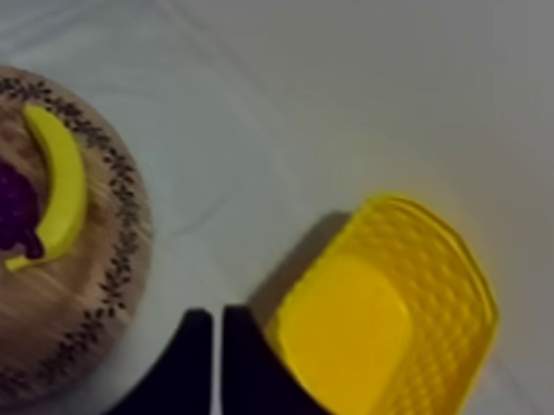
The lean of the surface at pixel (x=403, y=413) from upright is 11°.
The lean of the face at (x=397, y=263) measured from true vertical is 13°.
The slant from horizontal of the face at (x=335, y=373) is 1°.
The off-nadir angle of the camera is 37°.
